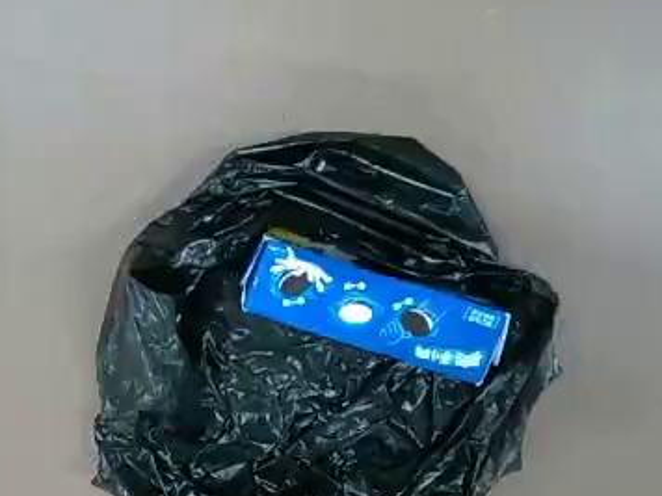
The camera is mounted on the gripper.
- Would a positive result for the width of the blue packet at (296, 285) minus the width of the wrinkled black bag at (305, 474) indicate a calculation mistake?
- yes
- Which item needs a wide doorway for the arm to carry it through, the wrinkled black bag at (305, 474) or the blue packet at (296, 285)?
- the wrinkled black bag
